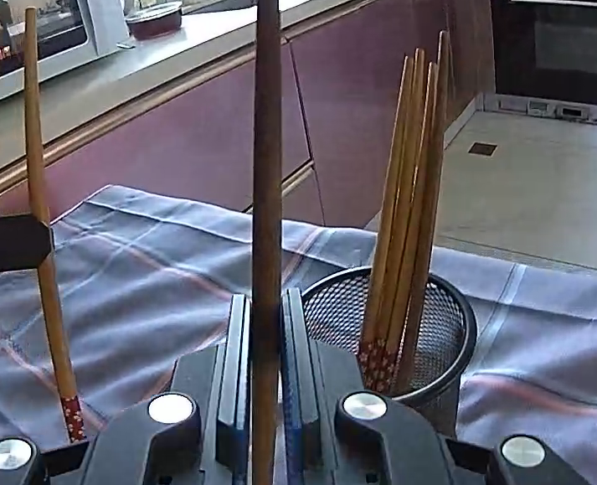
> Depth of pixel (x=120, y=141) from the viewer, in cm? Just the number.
78.4
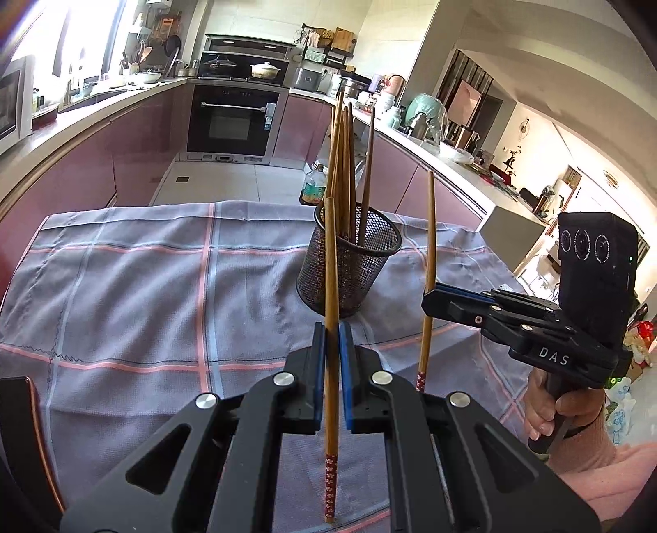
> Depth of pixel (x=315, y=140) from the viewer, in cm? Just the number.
217.1
